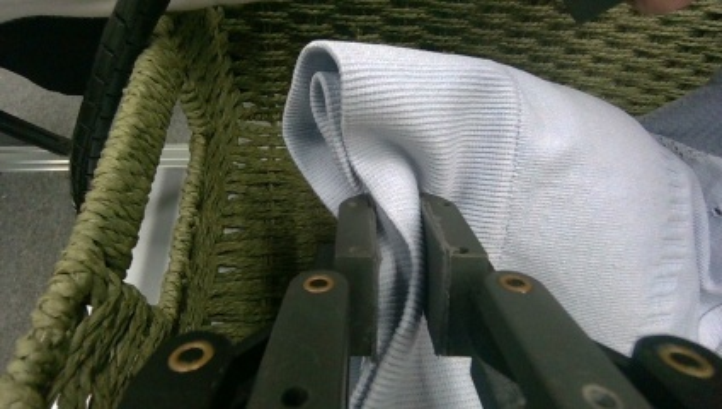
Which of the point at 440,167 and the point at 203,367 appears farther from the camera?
the point at 440,167

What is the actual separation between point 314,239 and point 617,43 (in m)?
0.234

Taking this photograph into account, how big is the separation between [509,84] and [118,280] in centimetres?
12.5

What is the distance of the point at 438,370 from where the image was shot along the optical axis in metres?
0.095

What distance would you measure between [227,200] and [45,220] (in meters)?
1.010

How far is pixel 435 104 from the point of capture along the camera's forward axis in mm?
104

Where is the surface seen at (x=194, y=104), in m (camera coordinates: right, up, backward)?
(-0.072, 0.043, -0.160)

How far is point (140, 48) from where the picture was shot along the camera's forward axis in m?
0.124

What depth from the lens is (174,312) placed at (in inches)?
5.34

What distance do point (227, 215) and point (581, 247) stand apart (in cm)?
17.5

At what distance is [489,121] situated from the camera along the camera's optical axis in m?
0.116

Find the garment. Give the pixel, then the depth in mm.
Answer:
(511,161), 116 mm

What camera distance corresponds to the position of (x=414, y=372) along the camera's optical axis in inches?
3.66

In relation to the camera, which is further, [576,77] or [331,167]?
[576,77]

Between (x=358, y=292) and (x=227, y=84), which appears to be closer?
(x=358, y=292)

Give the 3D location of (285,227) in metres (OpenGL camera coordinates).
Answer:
(-0.044, -0.014, -0.216)

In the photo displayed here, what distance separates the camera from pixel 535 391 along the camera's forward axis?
5.0 centimetres

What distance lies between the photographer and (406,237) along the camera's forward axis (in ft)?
0.306
